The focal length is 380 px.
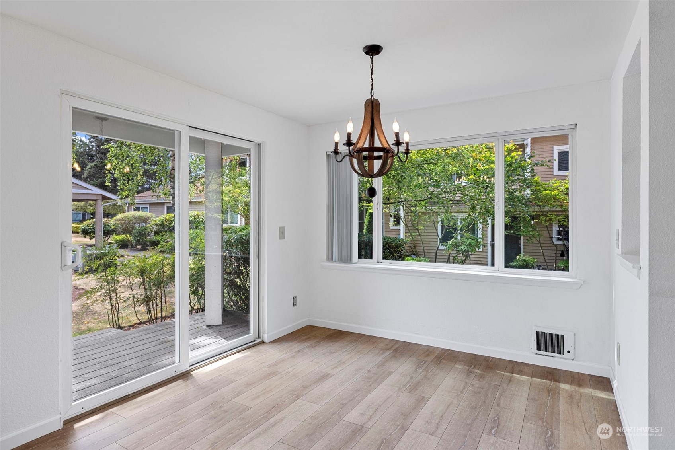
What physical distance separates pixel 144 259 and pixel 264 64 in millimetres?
1786

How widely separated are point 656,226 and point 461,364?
2.21 meters

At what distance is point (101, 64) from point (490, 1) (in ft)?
8.30

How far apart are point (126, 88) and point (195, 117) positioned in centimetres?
63

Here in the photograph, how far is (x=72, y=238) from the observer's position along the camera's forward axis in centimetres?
254

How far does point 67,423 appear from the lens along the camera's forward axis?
2449 mm

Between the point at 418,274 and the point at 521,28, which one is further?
the point at 418,274

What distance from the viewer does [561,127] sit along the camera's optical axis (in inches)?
134

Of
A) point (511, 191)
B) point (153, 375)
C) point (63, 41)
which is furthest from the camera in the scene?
point (511, 191)

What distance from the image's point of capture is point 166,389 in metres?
2.97

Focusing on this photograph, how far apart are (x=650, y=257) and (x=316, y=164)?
3573 mm

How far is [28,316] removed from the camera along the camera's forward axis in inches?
89.7

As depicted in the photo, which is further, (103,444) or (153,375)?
(153,375)

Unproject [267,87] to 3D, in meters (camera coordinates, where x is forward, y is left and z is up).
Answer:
(3.35, 0.62, 1.22)

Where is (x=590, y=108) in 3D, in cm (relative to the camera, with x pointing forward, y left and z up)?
(324, -217, 100)

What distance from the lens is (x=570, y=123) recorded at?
10.9 feet

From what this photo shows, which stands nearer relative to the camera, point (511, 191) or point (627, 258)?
point (627, 258)

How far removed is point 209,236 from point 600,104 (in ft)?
12.0

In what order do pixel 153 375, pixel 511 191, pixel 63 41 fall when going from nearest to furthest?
pixel 63 41, pixel 153 375, pixel 511 191

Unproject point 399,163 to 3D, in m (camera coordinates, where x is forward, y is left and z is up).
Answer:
(4.27, -0.70, 0.70)

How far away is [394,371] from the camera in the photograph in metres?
3.34

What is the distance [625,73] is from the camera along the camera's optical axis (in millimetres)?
2463

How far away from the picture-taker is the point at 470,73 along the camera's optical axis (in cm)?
304
